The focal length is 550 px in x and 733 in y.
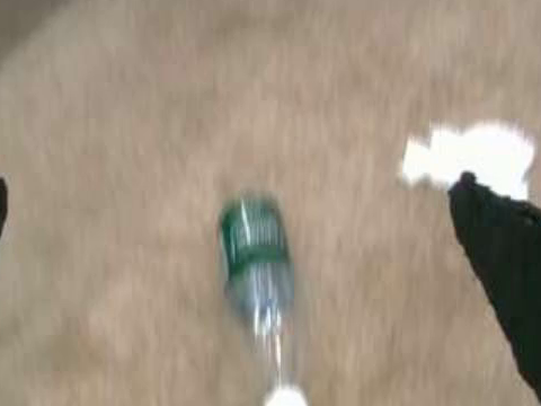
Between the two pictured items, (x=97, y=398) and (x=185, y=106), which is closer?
(x=97, y=398)

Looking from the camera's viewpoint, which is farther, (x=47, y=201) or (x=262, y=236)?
(x=47, y=201)

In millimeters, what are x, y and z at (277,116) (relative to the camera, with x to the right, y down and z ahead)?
(6, -70, 600)

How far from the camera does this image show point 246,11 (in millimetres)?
713

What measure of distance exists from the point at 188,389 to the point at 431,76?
37.3cm

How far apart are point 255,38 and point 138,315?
32.2 centimetres

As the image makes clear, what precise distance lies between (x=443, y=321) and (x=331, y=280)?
3.54 inches

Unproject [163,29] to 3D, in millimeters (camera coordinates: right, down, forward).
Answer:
(-139, -170, 701)

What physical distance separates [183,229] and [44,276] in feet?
0.444

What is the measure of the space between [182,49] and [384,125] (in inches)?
10.17

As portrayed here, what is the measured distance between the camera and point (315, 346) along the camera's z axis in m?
0.450

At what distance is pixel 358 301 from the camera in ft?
1.553

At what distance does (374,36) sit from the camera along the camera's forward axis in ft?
2.194

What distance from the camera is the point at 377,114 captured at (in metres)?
0.596

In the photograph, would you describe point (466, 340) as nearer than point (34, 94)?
Yes

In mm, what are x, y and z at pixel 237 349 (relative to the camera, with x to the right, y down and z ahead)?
(-28, 89, 450)

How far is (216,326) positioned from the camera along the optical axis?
0.462 meters

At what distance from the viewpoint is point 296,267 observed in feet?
1.619

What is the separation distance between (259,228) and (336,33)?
30.2 cm

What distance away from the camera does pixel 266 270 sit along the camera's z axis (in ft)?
1.406

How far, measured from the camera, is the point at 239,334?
18.03 inches
